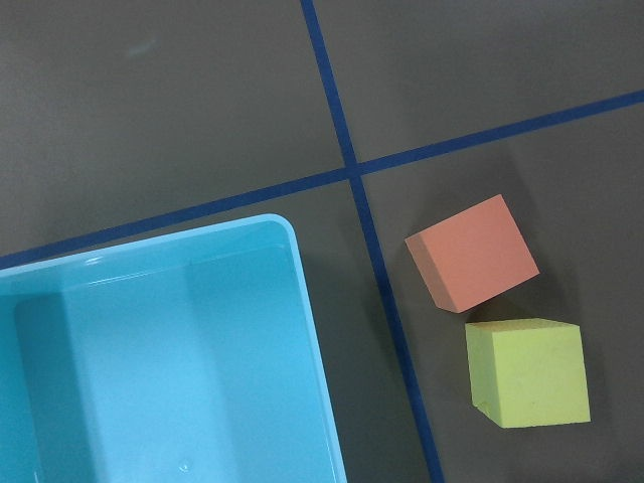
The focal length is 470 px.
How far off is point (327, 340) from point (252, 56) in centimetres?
24.0

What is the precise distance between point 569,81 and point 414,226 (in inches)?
7.04

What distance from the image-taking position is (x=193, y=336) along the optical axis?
370mm

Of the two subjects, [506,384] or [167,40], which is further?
[167,40]

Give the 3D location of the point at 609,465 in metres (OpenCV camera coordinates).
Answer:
(0.230, 0.178, 0.371)

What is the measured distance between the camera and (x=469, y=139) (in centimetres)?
38.4

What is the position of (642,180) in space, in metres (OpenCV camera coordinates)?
(0.264, -0.052, 0.384)

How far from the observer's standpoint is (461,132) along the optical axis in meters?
0.384

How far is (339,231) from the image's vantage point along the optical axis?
1.243 ft

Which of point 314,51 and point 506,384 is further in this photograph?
point 314,51

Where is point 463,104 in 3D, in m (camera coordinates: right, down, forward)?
(0.117, -0.115, 0.385)

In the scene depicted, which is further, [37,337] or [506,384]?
[37,337]

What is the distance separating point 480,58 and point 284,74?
0.163m

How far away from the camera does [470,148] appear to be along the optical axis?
38.4 cm

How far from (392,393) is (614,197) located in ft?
0.794

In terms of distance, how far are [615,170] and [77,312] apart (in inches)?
17.74

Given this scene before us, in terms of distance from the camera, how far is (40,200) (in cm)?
37.8

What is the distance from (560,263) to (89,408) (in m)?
0.394

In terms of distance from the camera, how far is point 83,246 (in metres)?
0.377

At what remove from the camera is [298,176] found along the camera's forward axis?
0.381 meters

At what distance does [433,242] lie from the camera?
1.058 ft
